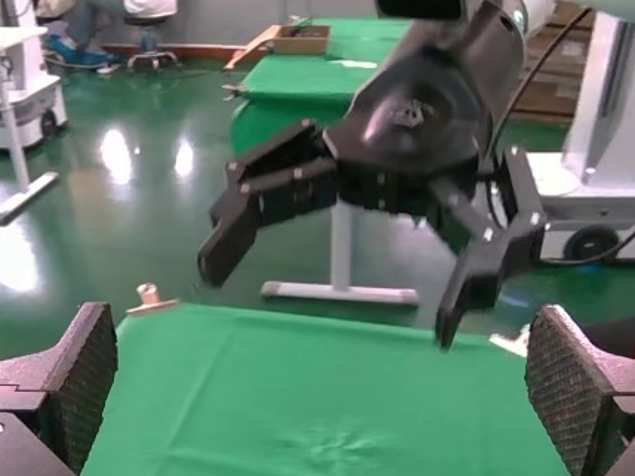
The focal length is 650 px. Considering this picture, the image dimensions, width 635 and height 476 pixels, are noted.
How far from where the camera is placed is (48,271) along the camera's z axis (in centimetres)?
240.4

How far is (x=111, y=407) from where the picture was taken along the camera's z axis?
0.743m

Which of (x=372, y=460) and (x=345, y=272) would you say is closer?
(x=372, y=460)

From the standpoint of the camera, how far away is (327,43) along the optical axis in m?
2.306

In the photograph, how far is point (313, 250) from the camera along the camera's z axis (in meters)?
2.574

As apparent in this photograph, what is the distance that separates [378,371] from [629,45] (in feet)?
5.924

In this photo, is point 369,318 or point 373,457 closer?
point 373,457

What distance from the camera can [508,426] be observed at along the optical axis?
73.7cm

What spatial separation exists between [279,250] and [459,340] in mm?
1725

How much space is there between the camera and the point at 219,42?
17.442 feet

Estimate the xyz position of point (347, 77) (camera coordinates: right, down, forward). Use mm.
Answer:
(84, -472, 1960)

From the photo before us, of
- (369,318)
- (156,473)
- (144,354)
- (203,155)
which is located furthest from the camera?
(203,155)

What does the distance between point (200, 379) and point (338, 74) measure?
1394 millimetres

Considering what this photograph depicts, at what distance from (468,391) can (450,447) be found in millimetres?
101

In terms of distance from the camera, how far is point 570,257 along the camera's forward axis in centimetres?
243.9

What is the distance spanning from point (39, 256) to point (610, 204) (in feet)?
7.071

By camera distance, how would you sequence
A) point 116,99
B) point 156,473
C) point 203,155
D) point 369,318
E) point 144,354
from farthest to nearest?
1. point 116,99
2. point 203,155
3. point 369,318
4. point 144,354
5. point 156,473

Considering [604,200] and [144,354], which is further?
[604,200]

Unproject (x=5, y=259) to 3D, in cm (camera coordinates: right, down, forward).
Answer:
(-124.1, 8.5, 248.8)

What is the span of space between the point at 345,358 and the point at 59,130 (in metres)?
3.443

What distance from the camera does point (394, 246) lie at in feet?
8.418

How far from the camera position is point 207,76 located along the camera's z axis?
15.928ft

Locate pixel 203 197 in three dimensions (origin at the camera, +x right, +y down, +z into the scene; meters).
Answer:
(-0.535, -0.186, 3.004)
